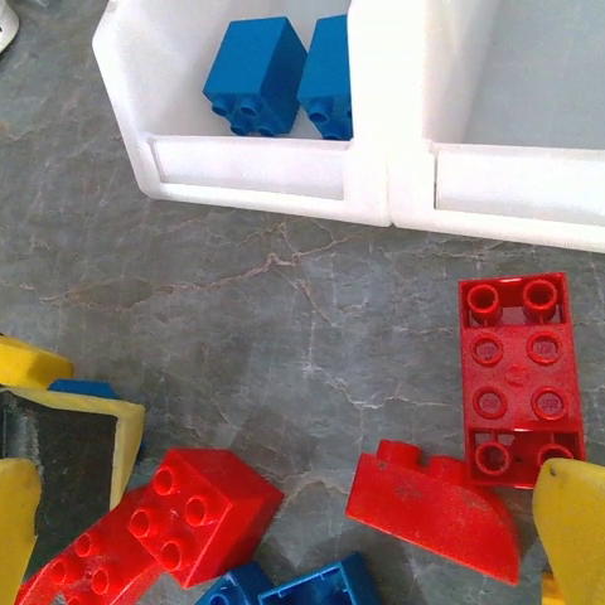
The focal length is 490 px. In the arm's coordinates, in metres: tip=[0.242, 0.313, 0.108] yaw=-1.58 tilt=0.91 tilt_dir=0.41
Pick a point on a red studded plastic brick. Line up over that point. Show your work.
Red studded plastic brick: pixel (201, 519)
Spot straight below the gripper: (382, 481)
Error right in the image ≈ -0.056 m
Error up in the image ≈ -0.012 m
Image right, in the arm's axes = (cos(yaw), sin(yaw)) = (cos(-1.58), sin(-1.58)) = (-0.009, -1.000)
Image up, in the arm's axes = (-sin(yaw), cos(yaw)) = (1.000, -0.009)
Move = error right * image right + error up * image up = -0.056 * (-0.009, -1.000) + (-0.012) * (1.000, -0.009) = (-0.011, 0.056) m
Target = tip + move = (0.242, 0.313) + (-0.011, 0.056) = (0.231, 0.369) m
Length of the move = sqrt((-0.011)^2 + 0.056^2) = 0.057 m
Lined up before moving (within 0.02 m)? 0.057 >= 0.02, so no
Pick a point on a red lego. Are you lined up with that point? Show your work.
Red lego: pixel (427, 504)
Spot straight below the gripper: (382, 481)
Error right in the image ≈ 0.012 m
Error up in the image ≈ -0.006 m
Image right, in the arm's axes = (cos(yaw), sin(yaw)) = (cos(-1.58), sin(-1.58)) = (-0.009, -1.000)
Image up, in the arm's axes = (-sin(yaw), cos(yaw)) = (1.000, -0.009)
Move = error right * image right + error up * image up = 0.012 * (-0.009, -1.000) + (-0.006) * (1.000, -0.009) = (-0.006, -0.012) m
Target = tip + move = (0.242, 0.313) + (-0.006, -0.012) = (0.236, 0.301) m
Length of the move = sqrt((-0.006)^2 + (-0.012)^2) = 0.013 m
Lined up (within 0.02 m)? 0.013 < 0.02, so yes
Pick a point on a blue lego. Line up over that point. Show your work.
Blue lego: pixel (253, 78)
Spot straight below the gripper: (382, 481)
Error right in the image ≈ -0.043 m
Error up in the image ≈ 0.161 m
Image right, in the arm's axes = (cos(yaw), sin(yaw)) = (cos(-1.58), sin(-1.58)) = (-0.009, -1.000)
Image up, in the arm's axes = (-sin(yaw), cos(yaw)) = (1.000, -0.009)
Move = error right * image right + error up * image up = -0.043 * (-0.009, -1.000) + 0.161 * (1.000, -0.009) = (0.161, 0.042) m
Target = tip + move = (0.242, 0.313) + (0.161, 0.042) = (0.403, 0.355) m
Length of the move = sqrt(0.161^2 + 0.042^2) = 0.166 m
Lined up before moving (within 0.02 m)? 0.166 >= 0.02, so no
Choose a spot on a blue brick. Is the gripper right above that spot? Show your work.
Blue brick: pixel (344, 582)
Spot straight below the gripper: (382, 481)
Error right in the image ≈ -0.016 m
Error up in the image ≈ -0.029 m
Image right, in the arm's axes = (cos(yaw), sin(yaw)) = (cos(-1.58), sin(-1.58)) = (-0.009, -1.000)
Image up, in the arm's axes = (-sin(yaw), cos(yaw)) = (1.000, -0.009)
Move = error right * image right + error up * image up = -0.016 * (-0.009, -1.000) + (-0.029) * (1.000, -0.009) = (-0.029, 0.016) m
Target = tip + move = (0.242, 0.313) + (-0.029, 0.016) = (0.213, 0.329) m
Length of the move = sqrt((-0.029)^2 + 0.016^2) = 0.033 m
Lined up (within 0.02 m)? 0.033 >= 0.02, so no
